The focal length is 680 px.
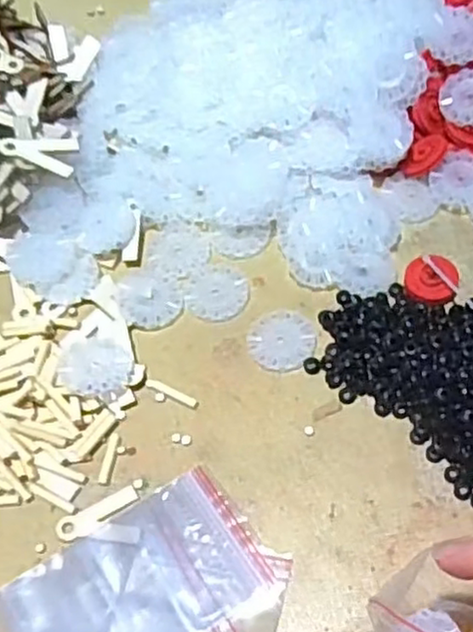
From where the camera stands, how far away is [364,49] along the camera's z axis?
465 mm

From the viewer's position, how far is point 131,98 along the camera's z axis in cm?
49.2

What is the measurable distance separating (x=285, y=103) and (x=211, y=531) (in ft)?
0.896

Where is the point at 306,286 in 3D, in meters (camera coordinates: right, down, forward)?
(0.045, -0.016, 0.433)

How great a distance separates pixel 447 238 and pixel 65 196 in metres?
0.242

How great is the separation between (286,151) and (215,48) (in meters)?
0.085

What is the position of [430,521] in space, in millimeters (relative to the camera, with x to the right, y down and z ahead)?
(101, 108, 338)

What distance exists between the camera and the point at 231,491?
0.365 metres

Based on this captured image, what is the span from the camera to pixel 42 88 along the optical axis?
0.499 metres

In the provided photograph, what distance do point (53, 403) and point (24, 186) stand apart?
0.472 ft

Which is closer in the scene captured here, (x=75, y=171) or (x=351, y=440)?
(x=351, y=440)

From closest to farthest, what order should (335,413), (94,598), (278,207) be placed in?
(94,598)
(335,413)
(278,207)

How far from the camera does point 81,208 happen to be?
0.466 metres

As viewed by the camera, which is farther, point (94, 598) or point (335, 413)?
point (335, 413)

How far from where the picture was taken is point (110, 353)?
41.6 cm

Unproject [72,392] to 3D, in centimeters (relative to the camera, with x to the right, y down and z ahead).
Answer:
(-9.1, 4.5, 40.3)

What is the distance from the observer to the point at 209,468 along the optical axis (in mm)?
375

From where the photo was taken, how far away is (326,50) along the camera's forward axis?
0.468 metres

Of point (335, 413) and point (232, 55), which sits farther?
point (232, 55)

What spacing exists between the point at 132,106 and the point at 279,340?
0.189 metres

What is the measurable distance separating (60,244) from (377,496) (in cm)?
25.0

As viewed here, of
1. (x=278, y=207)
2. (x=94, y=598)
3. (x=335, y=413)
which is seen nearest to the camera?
(x=94, y=598)

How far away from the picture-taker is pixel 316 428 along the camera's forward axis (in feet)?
1.243
